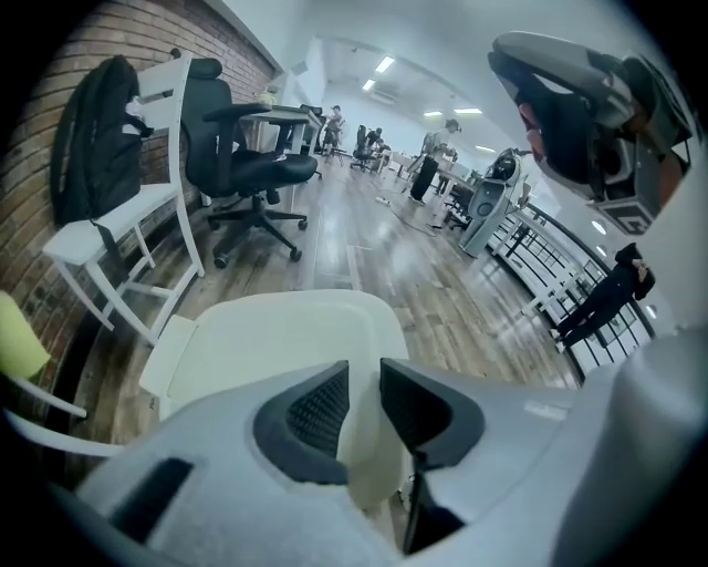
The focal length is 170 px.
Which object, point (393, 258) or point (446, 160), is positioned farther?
point (446, 160)

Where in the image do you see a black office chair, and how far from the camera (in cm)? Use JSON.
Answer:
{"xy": [248, 154], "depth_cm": 49.4}

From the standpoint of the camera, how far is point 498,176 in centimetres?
116.1

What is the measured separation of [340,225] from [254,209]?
669 millimetres

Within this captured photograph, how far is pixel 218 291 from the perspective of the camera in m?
0.590

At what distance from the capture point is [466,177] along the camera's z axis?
94.34 inches

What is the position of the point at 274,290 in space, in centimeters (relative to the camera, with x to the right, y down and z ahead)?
(-37.4, 4.7, 69.5)

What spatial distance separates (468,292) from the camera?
117.2cm

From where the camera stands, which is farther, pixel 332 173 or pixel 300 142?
pixel 332 173

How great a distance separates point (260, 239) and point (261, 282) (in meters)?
0.360

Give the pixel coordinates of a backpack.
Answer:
[100, 161]

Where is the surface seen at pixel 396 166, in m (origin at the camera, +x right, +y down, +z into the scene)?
(1.215, -3.663, 4.696)

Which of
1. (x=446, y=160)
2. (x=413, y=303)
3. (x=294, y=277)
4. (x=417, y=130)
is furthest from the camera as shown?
(x=417, y=130)

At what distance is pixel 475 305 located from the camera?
1.084 m

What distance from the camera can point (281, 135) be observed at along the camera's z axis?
74.4cm

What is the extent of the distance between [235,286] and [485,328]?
145.4 cm

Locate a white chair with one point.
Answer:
(277, 344)

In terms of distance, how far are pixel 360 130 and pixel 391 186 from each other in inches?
72.01

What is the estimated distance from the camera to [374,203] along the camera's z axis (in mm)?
2037

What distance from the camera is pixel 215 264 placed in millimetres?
647
